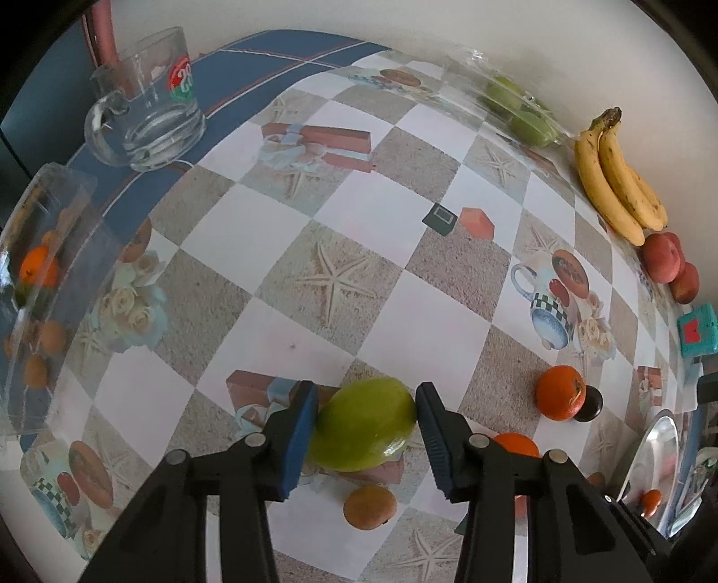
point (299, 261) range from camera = 157 millimetres
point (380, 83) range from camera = 229 millimetres
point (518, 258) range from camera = 186 millimetres
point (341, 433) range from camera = 105 millimetres
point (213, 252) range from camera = 150 millimetres
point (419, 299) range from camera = 163 millimetres
